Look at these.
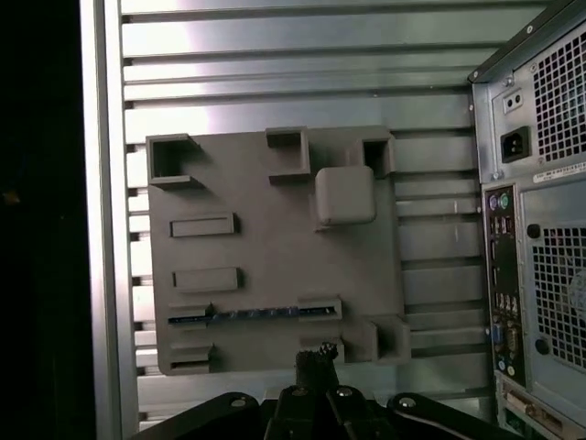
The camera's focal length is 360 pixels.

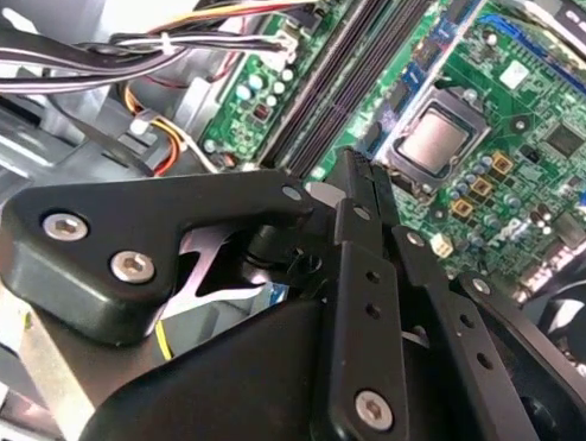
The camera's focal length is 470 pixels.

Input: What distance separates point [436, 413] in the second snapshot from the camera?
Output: 7.9 cm
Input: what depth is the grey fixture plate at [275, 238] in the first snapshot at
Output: 31.7 cm
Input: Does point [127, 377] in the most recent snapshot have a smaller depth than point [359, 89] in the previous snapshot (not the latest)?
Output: yes
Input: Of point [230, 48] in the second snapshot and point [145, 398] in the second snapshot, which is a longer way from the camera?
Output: point [230, 48] in the second snapshot
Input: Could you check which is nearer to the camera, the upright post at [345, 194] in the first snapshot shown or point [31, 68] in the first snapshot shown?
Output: the upright post at [345, 194] in the first snapshot shown
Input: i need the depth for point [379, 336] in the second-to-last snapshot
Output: 30.2 cm
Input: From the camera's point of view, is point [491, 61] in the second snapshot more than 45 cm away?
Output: no
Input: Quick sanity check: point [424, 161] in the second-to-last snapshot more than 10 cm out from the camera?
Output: yes
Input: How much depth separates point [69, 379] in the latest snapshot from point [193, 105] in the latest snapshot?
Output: 22.2 cm
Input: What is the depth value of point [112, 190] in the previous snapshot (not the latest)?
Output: 32.2 cm
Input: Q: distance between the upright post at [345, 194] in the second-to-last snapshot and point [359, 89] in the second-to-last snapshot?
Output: 18.8 cm
